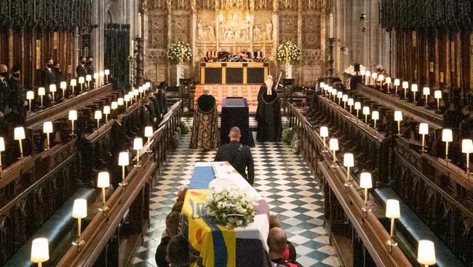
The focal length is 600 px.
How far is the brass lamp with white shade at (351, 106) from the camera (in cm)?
1471.1
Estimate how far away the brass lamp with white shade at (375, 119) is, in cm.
1218.0
